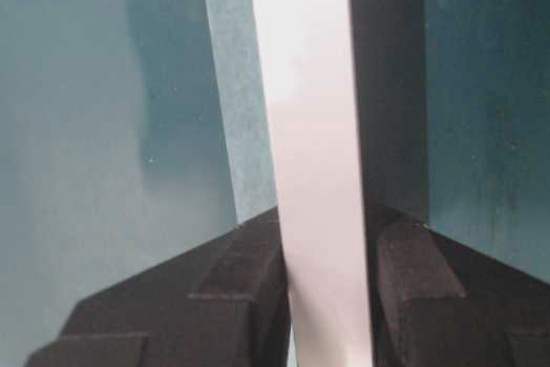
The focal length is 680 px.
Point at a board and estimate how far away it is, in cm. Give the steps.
Position in the image: (311, 108)
Endpoints: (273, 168), (360, 162)
Apparent span = sqrt((360 - 273)^2 + (168 - 162)^2) = 87 px
True span: about 1.5 cm
Distance = focal length * true span / apparent span = 680 * 1.5 / 87 = 11.7 cm
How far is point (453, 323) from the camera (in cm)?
8.4
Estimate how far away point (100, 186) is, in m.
0.170
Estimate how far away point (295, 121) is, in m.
0.112
